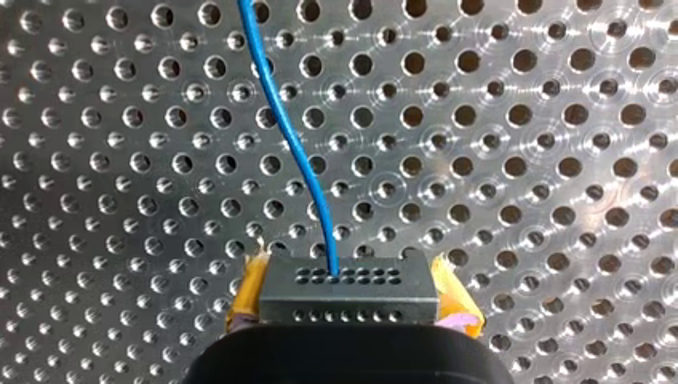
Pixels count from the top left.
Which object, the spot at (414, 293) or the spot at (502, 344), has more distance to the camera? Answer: the spot at (502, 344)
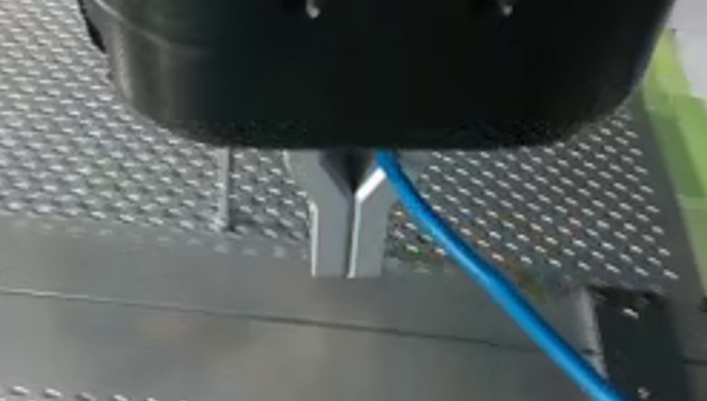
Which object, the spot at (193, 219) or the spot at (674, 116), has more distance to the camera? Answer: the spot at (674, 116)
